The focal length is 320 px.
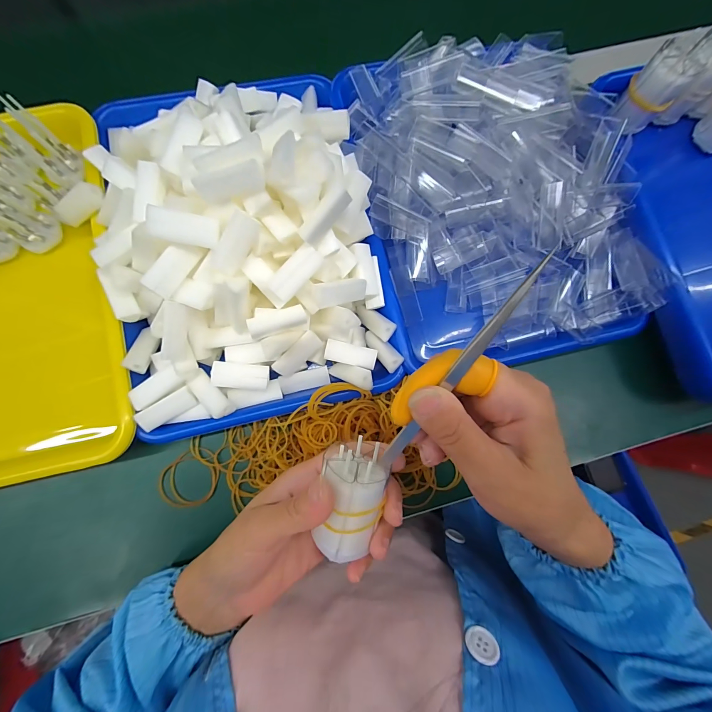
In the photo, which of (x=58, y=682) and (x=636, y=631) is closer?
(x=636, y=631)

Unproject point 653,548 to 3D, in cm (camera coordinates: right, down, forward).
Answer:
(18.5, 11.9, 20.1)

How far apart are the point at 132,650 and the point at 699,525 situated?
1.585 metres

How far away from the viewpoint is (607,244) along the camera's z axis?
30.5cm

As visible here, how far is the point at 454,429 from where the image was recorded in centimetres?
14.8

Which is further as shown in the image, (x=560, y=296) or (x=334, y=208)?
(x=560, y=296)

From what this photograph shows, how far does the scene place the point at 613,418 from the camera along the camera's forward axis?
0.346 meters

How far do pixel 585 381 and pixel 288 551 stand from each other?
33.2cm

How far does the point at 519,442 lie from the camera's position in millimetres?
155

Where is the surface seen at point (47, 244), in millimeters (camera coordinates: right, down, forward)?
(-290, -104, 303)

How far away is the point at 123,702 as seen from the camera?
207mm

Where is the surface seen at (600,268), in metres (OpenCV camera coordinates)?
(0.233, -0.084, 0.308)

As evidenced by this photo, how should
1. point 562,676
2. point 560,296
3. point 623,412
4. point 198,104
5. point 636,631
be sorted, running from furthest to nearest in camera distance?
point 623,412 > point 560,296 > point 198,104 > point 562,676 > point 636,631

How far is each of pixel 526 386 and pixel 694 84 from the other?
381 mm

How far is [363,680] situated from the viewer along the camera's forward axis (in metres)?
0.183

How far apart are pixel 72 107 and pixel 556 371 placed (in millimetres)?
536

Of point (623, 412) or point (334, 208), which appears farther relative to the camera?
point (623, 412)

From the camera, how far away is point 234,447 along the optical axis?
300 millimetres

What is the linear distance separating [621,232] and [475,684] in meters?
0.369

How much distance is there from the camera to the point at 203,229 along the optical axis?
24.0cm

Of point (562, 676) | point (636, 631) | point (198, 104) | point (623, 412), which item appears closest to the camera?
point (636, 631)

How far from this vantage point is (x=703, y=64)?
27.9 cm

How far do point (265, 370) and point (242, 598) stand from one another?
0.515ft
